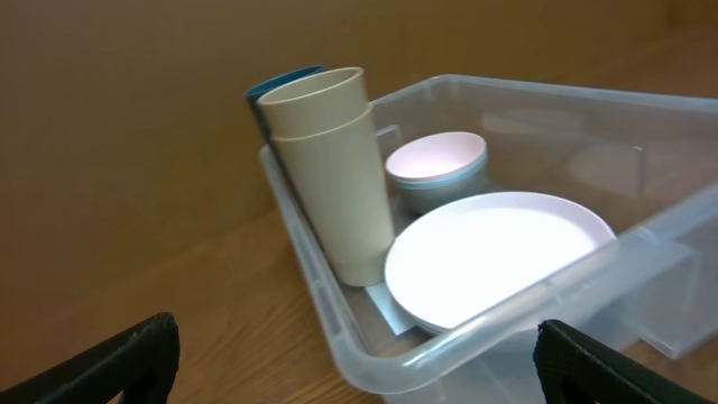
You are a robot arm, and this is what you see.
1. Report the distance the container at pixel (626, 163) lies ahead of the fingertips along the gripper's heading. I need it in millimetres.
210
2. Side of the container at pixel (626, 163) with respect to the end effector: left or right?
right
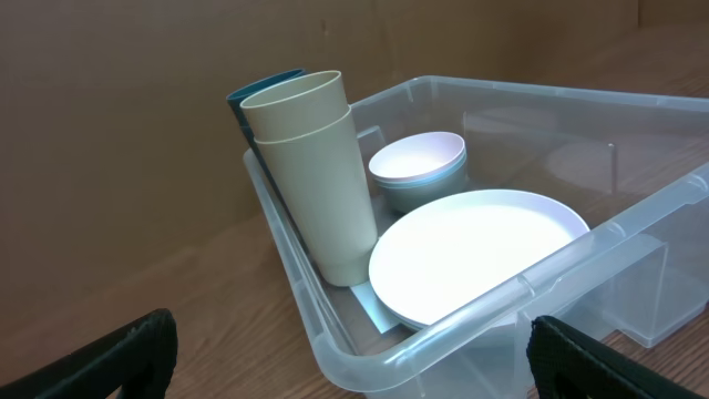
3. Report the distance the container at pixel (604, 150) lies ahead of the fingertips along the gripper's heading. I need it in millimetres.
213
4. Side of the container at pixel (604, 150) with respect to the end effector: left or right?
right
